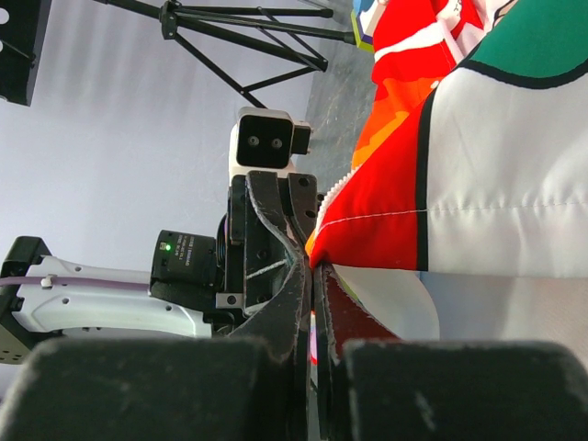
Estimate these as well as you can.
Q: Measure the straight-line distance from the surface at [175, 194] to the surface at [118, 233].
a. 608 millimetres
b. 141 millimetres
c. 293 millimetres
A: b
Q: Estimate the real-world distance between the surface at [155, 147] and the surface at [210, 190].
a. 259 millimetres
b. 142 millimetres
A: b
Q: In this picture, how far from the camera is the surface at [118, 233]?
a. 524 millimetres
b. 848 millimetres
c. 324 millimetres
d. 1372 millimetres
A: b
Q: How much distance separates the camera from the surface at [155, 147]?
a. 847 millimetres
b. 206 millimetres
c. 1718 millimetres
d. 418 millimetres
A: a
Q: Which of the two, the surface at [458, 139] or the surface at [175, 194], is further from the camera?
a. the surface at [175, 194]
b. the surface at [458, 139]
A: a
